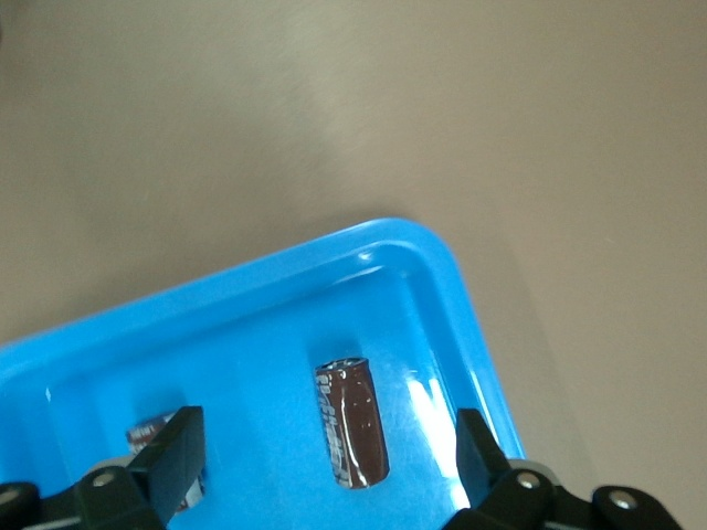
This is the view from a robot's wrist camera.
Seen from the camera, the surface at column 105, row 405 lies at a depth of 24.0 cm.
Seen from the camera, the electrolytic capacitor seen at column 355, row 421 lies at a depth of 21.7 cm.
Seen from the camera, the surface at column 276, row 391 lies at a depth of 24.3 cm.
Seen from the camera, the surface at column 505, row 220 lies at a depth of 25.1 cm.
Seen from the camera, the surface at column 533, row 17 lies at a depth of 25.7 cm.
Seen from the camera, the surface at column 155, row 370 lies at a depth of 24.2 cm.
